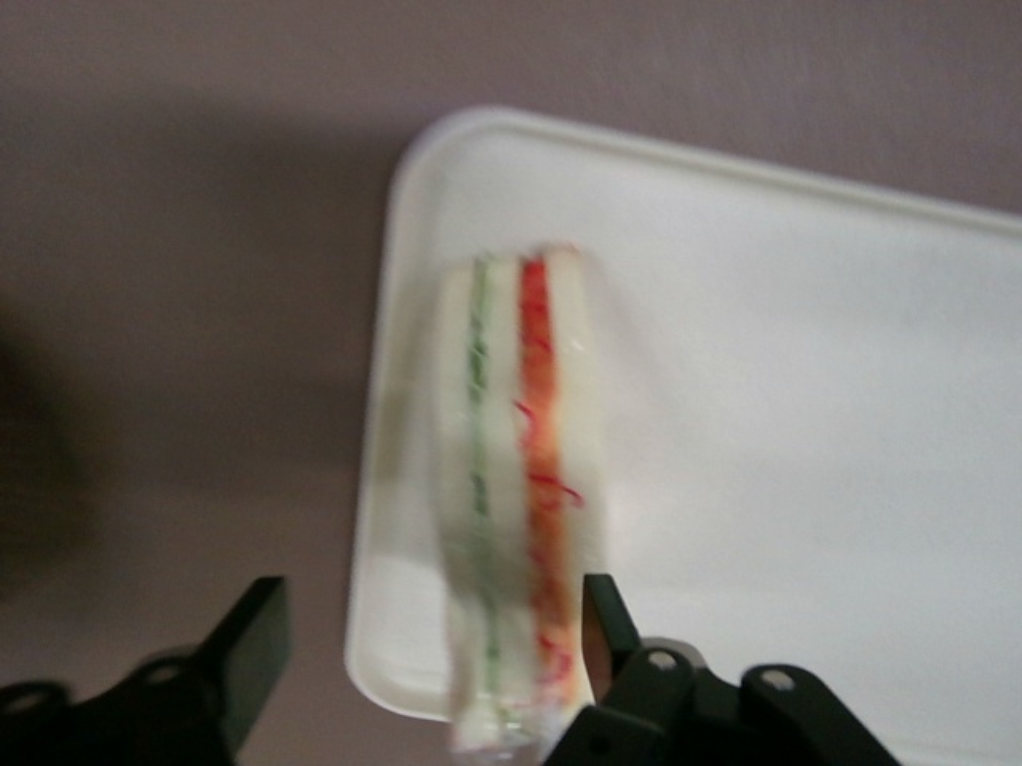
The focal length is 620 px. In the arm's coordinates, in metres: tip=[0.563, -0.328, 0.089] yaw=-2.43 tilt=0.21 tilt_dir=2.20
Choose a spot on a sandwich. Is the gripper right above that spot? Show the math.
Sandwich: pixel (514, 511)
Spot straight below the gripper: (473, 555)
Error right in the picture: about 0.012 m
Error up in the picture: about 0.011 m
Picture right, in the arm's axes = (cos(yaw), sin(yaw)) = (cos(-2.43), sin(-2.43)) = (-0.757, -0.653)
Picture up, in the arm's axes = (-sin(yaw), cos(yaw)) = (0.653, -0.757)
Move = error right * picture right + error up * picture up = 0.012 * (-0.757, -0.653) + 0.011 * (0.653, -0.757) = (-0.002, -0.016) m
Target = tip + move = (0.563, -0.328) + (-0.002, -0.016) = (0.561, -0.344) m
Distance to move = sqrt((-0.002)^2 + (-0.016)^2) = 0.016 m
Lined up (within 0.02 m)? 0.016 < 0.02, so yes
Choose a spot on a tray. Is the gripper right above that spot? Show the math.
Tray: pixel (797, 415)
Spot straight below the gripper: (473, 555)
Error right in the picture: about 0.122 m
Error up in the picture: about 0.010 m
Picture right, in the arm's axes = (cos(yaw), sin(yaw)) = (cos(-2.43), sin(-2.43)) = (-0.757, -0.653)
Picture up, in the arm's axes = (-sin(yaw), cos(yaw)) = (0.653, -0.757)
Move = error right * picture right + error up * picture up = 0.122 * (-0.757, -0.653) + 0.010 * (0.653, -0.757) = (-0.086, -0.087) m
Target = tip + move = (0.563, -0.328) + (-0.086, -0.087) = (0.477, -0.415) m
Distance to move = sqrt((-0.086)^2 + (-0.087)^2) = 0.122 m
Lined up (within 0.02 m)? 0.122 >= 0.02, so no
